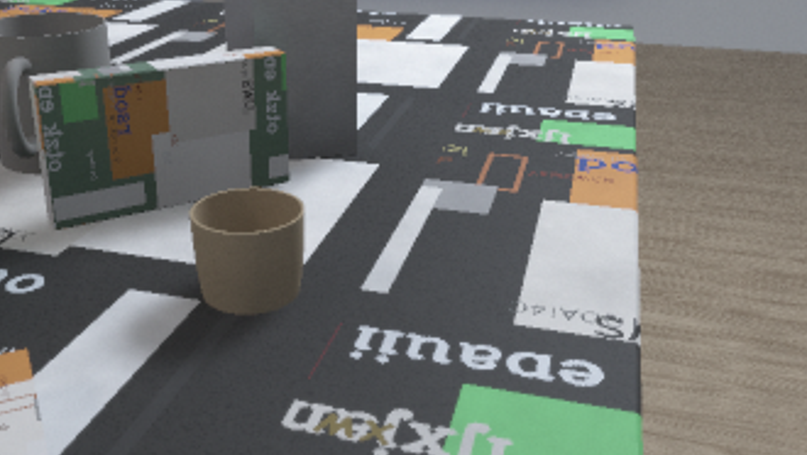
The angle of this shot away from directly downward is 65°.
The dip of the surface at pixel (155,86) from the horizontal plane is 90°.
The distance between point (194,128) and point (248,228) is 9.6 centimeters.
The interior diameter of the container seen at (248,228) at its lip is 5.0 centimeters.
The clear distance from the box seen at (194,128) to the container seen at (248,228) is 8.9 centimeters.
